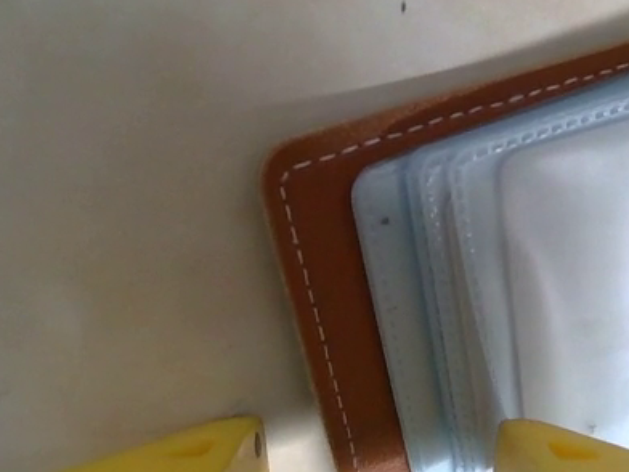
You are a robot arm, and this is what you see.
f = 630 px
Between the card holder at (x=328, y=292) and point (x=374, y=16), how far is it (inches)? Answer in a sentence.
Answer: The real-world distance between point (x=374, y=16) and the card holder at (x=328, y=292) is approximately 1.4 in.
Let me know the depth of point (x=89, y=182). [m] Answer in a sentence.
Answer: The range from the camera to point (x=89, y=182) is 0.074 m.
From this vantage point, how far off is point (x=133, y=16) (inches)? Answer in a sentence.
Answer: Seen from the camera, point (x=133, y=16) lies at a depth of 2.7 in.
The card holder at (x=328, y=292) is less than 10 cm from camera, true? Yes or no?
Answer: Yes
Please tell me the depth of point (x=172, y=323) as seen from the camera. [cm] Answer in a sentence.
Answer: Point (x=172, y=323) has a depth from the camera of 8.4 cm.
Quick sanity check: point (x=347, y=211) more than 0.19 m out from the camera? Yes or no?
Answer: No
